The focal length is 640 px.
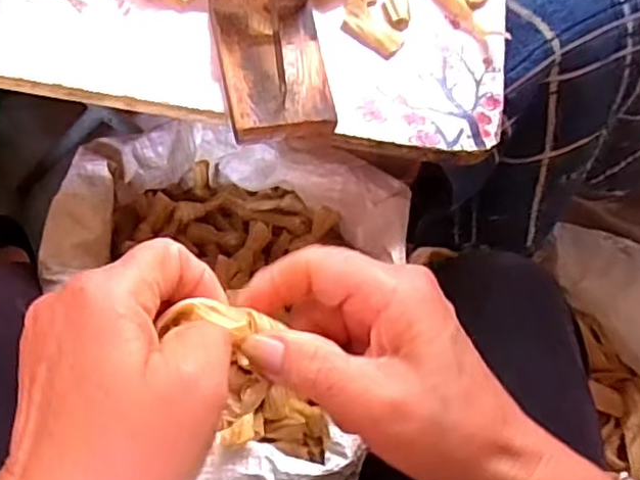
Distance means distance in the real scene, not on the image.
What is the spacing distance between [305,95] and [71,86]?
0.14m

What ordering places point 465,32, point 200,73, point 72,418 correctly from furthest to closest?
point 465,32 → point 200,73 → point 72,418

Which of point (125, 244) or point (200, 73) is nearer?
point (200, 73)

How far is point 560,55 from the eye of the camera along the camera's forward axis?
18.93 inches

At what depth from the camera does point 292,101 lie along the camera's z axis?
38.3 cm

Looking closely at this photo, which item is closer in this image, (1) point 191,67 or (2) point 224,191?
(1) point 191,67

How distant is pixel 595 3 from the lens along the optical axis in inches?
18.63

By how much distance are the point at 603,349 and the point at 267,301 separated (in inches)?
22.08

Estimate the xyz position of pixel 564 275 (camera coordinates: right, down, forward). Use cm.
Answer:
(23.0, 3.6, 64.8)

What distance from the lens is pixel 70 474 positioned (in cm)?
18.0

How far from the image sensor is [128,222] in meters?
0.53

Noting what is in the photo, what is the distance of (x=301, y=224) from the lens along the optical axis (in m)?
0.53

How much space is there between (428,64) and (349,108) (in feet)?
0.22

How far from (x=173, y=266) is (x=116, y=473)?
0.255ft

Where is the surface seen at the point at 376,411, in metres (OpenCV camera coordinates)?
(0.019, 0.058, 0.219)

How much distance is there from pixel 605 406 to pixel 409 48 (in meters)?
0.46

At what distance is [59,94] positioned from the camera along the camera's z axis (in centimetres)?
38.5

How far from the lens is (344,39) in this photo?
430 mm

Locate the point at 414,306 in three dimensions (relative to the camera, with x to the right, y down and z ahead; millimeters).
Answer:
(33, 25, 237)

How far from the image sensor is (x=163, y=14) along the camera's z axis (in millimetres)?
417

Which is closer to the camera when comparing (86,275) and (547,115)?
(86,275)

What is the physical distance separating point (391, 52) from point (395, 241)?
12.2 cm

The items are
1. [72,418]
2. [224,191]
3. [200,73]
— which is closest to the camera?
[72,418]
